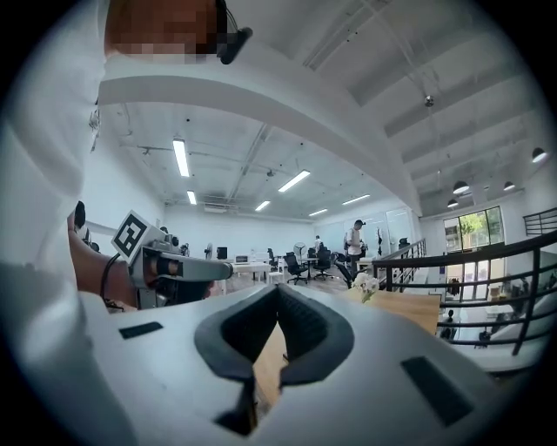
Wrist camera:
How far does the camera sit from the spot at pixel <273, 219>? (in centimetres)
667 centimetres
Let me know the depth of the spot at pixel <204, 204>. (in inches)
200 inches
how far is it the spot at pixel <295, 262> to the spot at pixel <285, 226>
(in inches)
105 inches
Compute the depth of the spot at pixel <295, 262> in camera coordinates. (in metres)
4.40 metres
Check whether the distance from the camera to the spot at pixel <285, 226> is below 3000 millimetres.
no
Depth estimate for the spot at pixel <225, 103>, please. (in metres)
0.68 metres
